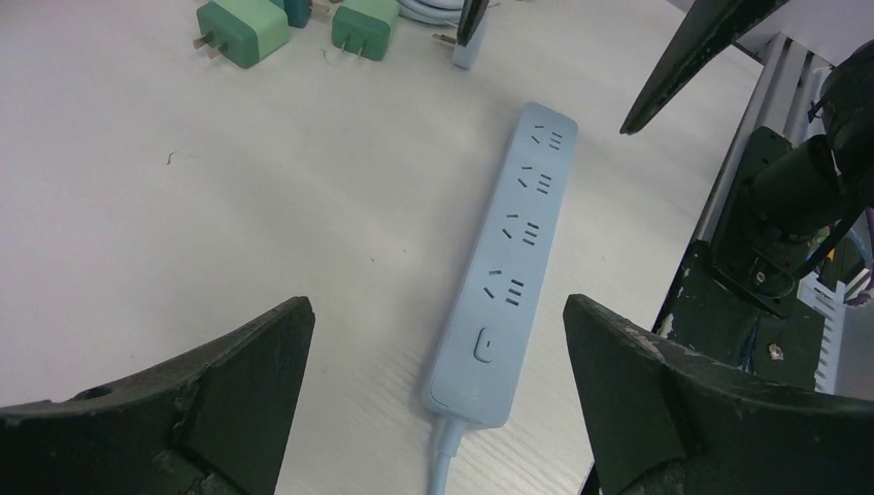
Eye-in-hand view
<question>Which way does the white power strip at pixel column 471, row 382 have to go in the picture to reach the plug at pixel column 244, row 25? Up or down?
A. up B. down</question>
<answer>A. up</answer>
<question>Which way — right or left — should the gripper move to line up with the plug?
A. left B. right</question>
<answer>A. left</answer>
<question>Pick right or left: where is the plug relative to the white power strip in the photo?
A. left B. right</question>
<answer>A. left</answer>
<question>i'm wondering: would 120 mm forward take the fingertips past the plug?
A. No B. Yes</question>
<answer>A. No</answer>
